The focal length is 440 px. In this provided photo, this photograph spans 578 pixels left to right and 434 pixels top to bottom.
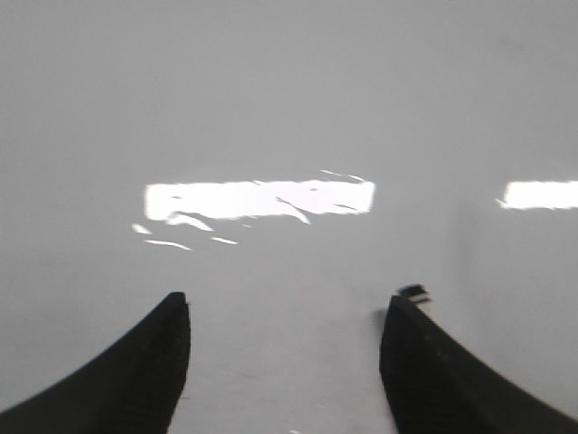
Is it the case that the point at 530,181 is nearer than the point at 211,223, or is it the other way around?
the point at 211,223

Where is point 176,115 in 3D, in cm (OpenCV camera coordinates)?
(-6.3, -4.7, 25.0)

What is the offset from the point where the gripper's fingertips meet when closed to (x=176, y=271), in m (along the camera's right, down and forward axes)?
(-0.055, 0.003, 0.103)

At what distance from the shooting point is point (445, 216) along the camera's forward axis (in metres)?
0.28

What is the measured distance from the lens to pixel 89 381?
2.87 inches

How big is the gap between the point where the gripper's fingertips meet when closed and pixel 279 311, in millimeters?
113

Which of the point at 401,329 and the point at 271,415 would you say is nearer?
the point at 401,329

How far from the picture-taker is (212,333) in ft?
0.70

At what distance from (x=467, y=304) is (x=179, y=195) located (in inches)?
6.81

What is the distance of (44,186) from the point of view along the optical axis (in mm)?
216

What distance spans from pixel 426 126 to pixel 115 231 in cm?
20.5

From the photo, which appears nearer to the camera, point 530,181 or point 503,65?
point 530,181

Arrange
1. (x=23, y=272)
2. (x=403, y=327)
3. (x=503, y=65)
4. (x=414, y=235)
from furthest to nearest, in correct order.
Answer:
(x=503, y=65)
(x=414, y=235)
(x=23, y=272)
(x=403, y=327)

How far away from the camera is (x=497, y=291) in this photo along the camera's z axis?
266 millimetres

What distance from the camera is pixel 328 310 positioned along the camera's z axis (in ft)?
0.77

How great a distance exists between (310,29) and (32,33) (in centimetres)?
16.6

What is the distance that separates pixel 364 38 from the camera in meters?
0.31

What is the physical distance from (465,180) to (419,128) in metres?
0.04

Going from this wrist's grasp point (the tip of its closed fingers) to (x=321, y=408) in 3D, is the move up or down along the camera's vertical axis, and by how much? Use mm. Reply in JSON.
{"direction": "down", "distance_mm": 67}

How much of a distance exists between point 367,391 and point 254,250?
0.295ft

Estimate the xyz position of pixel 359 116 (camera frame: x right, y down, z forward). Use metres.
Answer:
(0.045, -0.053, 0.287)

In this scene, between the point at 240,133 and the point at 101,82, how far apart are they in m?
0.08

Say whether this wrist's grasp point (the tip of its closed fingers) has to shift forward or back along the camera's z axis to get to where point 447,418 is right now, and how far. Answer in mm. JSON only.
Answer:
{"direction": "back", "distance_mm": 41}

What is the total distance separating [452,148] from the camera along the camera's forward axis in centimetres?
29.8

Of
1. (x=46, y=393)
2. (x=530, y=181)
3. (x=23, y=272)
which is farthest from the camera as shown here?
(x=530, y=181)

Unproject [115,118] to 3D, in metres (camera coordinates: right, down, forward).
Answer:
(-0.093, -0.043, 0.239)

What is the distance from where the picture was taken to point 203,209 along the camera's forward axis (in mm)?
235
